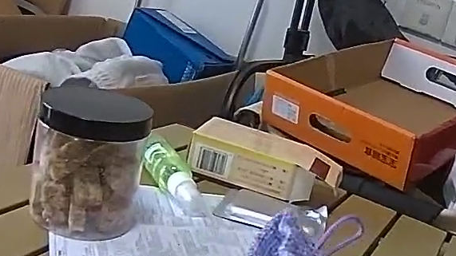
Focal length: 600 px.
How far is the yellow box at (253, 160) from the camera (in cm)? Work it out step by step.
Real span ≈ 14.9 cm
Edges: (190, 141), (336, 185)
Span in pixels = √((336 − 190)² + (185 − 141)²) = 152 px
Depth = focal length × real span / span in pixels = 600 × 14.9 / 152 = 58.8 cm
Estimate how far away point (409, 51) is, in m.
0.973
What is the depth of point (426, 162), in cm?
70.4
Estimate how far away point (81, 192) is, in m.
0.405
